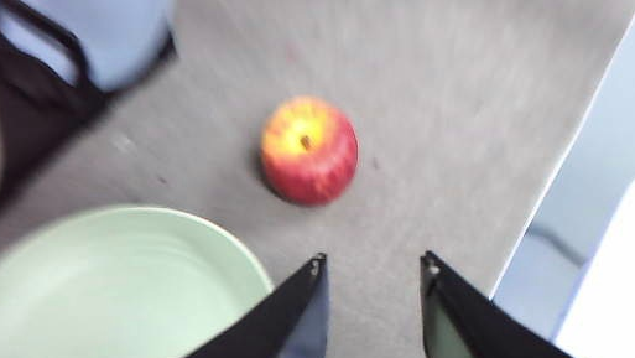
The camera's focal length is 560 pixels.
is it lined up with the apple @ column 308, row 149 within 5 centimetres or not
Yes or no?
No.

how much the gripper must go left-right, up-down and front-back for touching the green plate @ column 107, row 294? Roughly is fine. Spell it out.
Left: eighteen centimetres; down: fourteen centimetres; forward: twenty centimetres.

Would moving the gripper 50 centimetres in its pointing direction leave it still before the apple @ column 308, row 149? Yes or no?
No.

